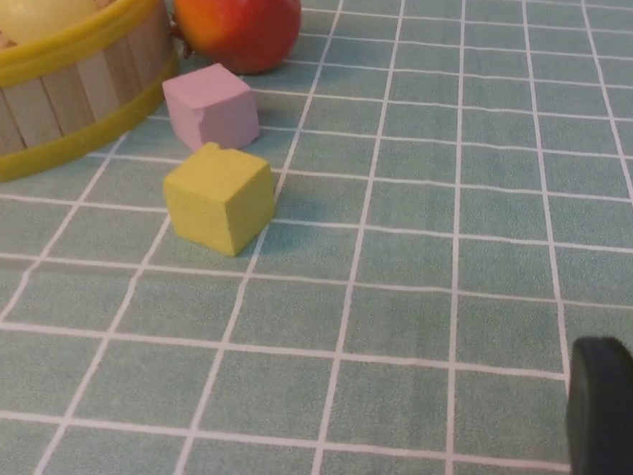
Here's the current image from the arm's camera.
Measured from the camera, the pink cube at (209, 96) is 13.7 inches away.
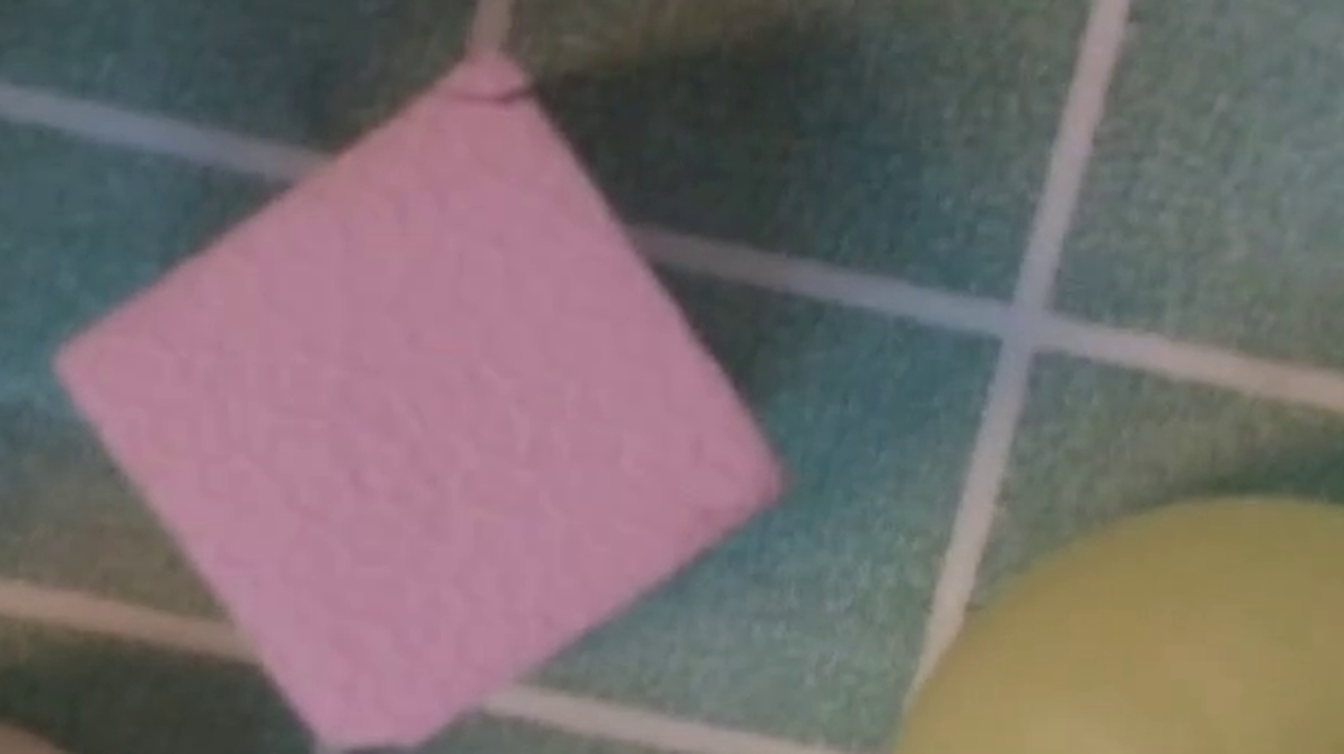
Measured from the camera, the pink cube at (413, 406) is 5.1 inches away.
